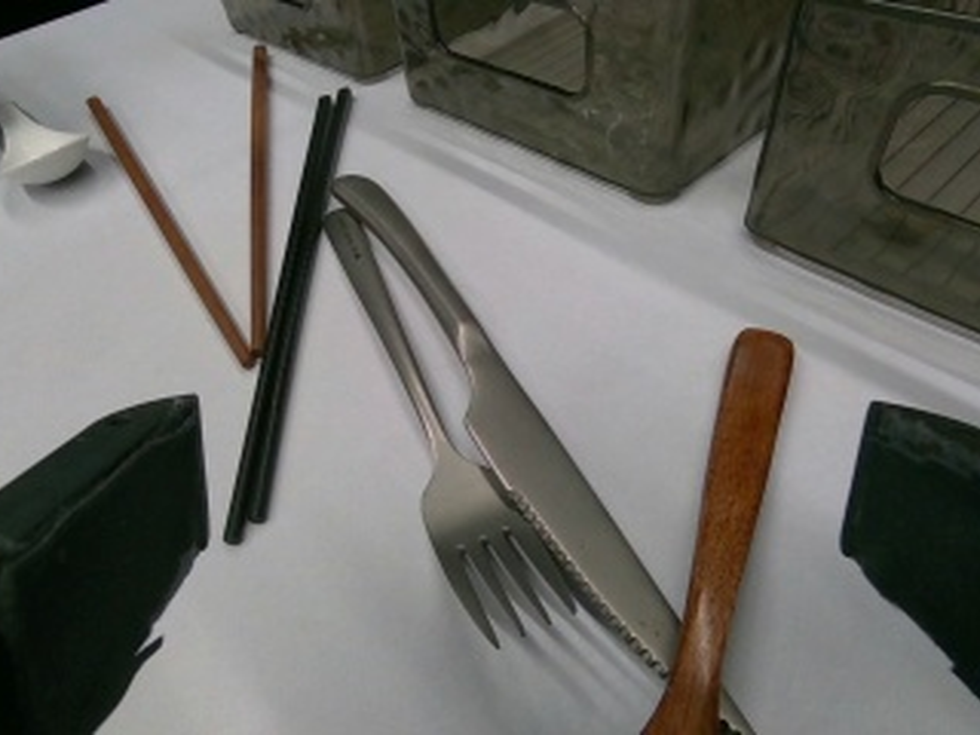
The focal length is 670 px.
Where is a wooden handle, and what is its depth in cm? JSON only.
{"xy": [754, 381], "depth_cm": 17.6}
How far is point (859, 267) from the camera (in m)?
0.20
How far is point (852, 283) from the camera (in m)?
0.20
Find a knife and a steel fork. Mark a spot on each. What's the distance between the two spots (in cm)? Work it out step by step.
Knife: at (549, 491), depth ~ 16.6 cm
Steel fork: at (485, 540), depth ~ 16.1 cm
Difference in the image plane ~ 2.0 cm
Depth difference = 16.6 - 16.1 = 0.5 cm
Straight-line distance = sqrt(difference in the image plane**2 + depth difference**2) = sqrt(2.0**2 + 0.5**2) = 2.1 cm
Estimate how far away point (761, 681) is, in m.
0.13
